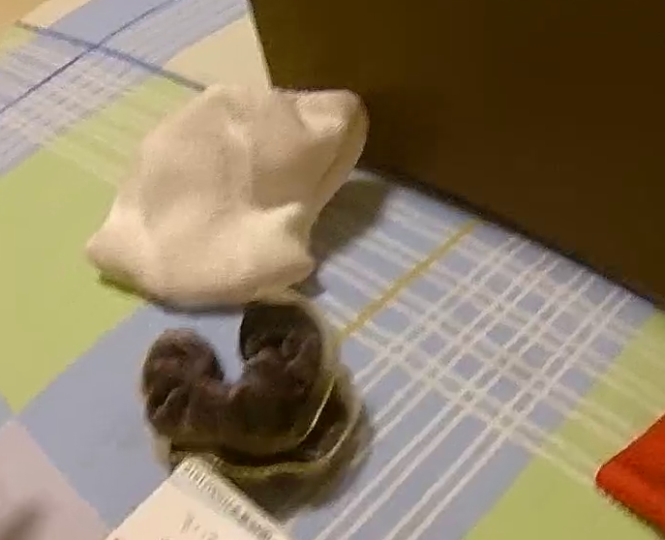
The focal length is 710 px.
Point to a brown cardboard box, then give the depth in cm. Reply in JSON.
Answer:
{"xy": [619, 105], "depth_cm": 19.6}

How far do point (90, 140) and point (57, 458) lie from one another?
189mm

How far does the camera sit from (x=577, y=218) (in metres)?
0.239

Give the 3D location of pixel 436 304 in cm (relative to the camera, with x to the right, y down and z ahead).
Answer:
(3.5, 1.1, 24.7)

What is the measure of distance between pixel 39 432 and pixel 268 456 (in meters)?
0.094

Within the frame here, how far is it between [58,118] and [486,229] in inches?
9.68

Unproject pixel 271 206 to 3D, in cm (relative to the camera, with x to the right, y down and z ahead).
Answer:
(-2.1, -2.3, 25.5)

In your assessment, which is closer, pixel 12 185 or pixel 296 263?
pixel 296 263

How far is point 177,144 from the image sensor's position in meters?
0.257

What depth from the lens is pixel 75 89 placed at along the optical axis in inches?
15.76

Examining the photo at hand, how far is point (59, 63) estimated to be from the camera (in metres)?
0.430

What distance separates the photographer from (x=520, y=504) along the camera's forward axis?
0.624ft

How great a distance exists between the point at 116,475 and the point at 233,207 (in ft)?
0.330

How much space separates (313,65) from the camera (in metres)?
0.279

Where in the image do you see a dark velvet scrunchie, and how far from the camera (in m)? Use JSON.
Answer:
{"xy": [252, 393], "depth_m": 0.189}

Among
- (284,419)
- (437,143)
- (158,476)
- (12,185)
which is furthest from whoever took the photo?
(12,185)

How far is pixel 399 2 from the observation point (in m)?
0.227

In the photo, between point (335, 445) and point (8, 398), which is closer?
point (335, 445)

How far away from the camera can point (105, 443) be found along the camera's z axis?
223mm

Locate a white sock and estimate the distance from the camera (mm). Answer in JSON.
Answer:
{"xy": [230, 199], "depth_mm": 255}
